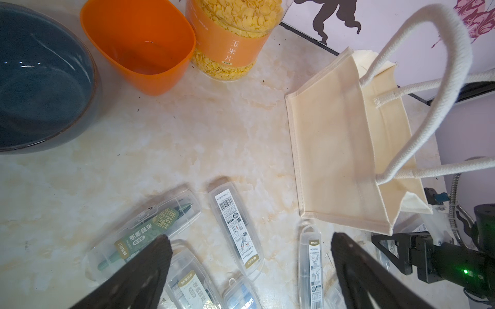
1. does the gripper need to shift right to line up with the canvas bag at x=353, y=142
Yes
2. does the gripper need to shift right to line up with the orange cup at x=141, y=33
No
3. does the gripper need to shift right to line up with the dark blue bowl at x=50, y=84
No
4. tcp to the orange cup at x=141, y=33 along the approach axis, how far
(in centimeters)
Close to 25.1 centimeters.
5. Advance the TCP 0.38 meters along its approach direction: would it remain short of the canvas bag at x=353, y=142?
No
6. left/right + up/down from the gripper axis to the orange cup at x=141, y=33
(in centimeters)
Move 16.6 centimeters left and 11.6 centimeters up.
